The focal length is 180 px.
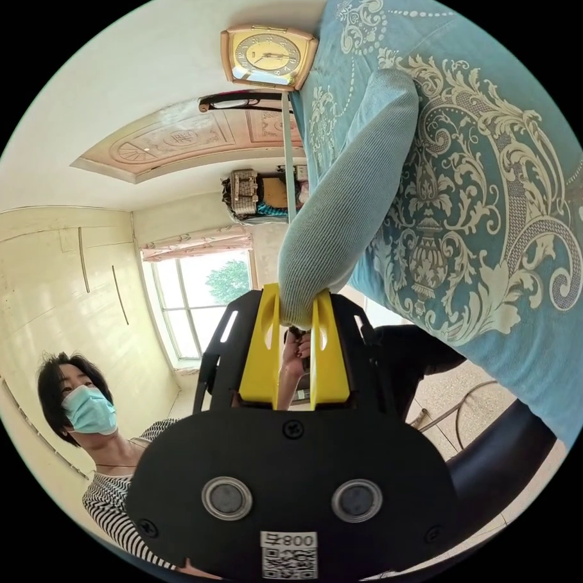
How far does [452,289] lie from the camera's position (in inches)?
6.98

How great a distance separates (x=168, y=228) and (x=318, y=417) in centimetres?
385.8

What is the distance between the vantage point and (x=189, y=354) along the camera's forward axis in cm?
405.4

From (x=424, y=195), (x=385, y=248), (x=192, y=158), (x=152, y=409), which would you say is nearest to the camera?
(x=424, y=195)

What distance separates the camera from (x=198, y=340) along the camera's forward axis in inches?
154.38

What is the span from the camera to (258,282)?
3.376 meters

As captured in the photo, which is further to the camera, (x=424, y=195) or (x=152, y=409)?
(x=152, y=409)

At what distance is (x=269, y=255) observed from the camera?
324.3 cm

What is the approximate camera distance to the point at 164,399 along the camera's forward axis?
320.8cm

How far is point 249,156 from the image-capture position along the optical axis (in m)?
1.707

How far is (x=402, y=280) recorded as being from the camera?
10.98 inches

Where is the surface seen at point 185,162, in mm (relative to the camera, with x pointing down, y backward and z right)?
(-1539, -1612, -1269)

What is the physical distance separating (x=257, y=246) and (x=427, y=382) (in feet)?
10.075

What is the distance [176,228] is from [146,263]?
3.750 feet

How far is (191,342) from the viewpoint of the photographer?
12.952 ft

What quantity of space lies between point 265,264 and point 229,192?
1.459 meters

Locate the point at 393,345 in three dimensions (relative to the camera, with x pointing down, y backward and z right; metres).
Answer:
(0.121, -0.355, 0.227)

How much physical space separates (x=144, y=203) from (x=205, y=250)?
1.516 meters

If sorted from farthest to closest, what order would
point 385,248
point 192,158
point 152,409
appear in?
point 152,409 > point 192,158 > point 385,248

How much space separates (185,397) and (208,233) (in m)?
4.024

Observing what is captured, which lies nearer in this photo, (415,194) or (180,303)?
(415,194)

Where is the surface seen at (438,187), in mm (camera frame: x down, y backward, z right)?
(-143, -173, 202)

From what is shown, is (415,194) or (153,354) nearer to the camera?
(415,194)
